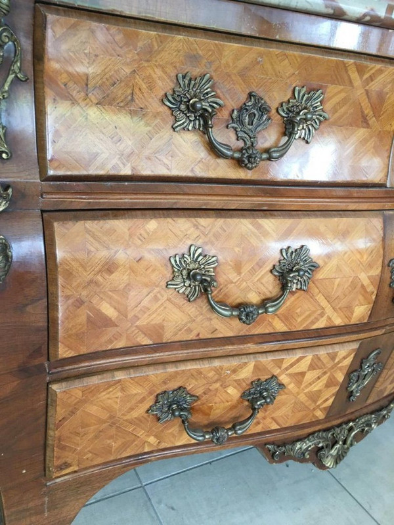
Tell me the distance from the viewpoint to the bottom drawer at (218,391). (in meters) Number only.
0.800
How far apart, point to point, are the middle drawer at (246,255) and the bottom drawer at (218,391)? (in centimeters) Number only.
17.7
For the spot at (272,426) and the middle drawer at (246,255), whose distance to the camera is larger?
spot at (272,426)
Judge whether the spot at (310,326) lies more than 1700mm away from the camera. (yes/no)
No.
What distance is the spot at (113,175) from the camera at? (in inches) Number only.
26.4
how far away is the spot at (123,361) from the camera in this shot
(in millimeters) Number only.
736
